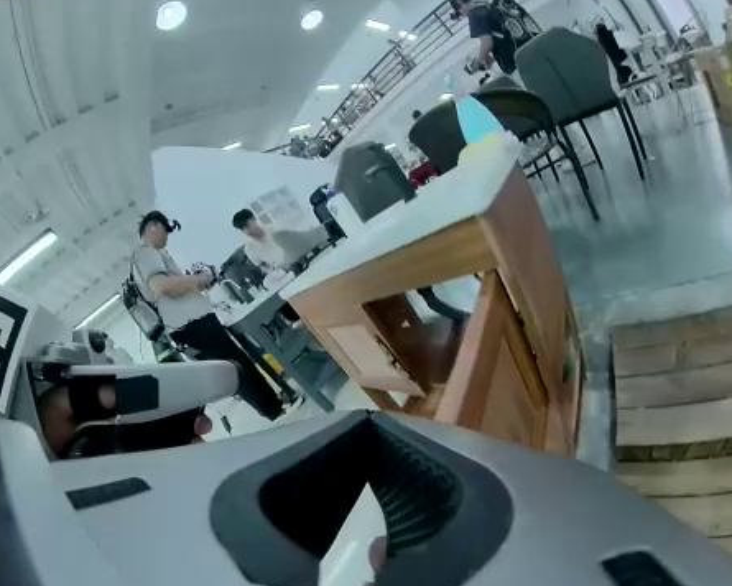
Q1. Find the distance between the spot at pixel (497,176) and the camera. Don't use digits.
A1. Eleven inches.

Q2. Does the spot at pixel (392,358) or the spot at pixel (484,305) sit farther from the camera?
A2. The spot at pixel (392,358).

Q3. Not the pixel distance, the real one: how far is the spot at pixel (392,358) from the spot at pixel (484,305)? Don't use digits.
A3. Twelve inches.

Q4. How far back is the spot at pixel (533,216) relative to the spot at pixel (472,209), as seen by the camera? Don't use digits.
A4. Five inches.

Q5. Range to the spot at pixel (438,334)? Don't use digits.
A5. Twenty-seven inches.

